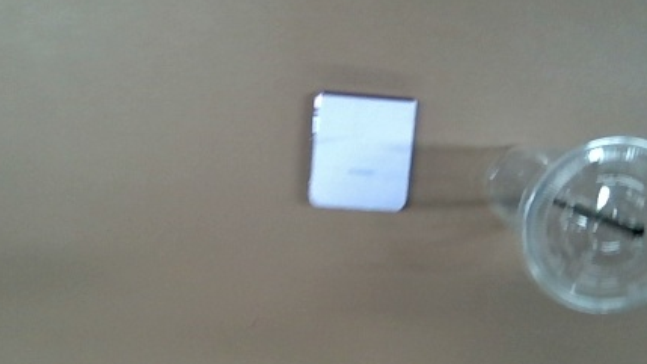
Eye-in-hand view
**How far back from the lens is the phone @ 361,162? (Unit: cm) Roughly is fine.**
45 cm

**Is the phone @ 361,162 more than 4.4 cm wide, edge to edge?**
Yep

